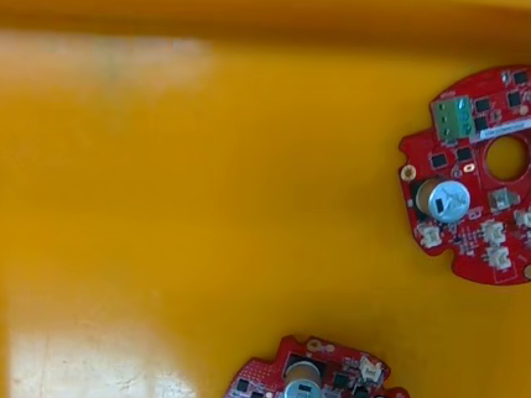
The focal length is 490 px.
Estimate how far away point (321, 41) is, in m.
0.186
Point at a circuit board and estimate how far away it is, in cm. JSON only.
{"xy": [448, 188], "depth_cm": 18.2}
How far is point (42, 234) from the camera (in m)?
0.202
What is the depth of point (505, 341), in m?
0.231
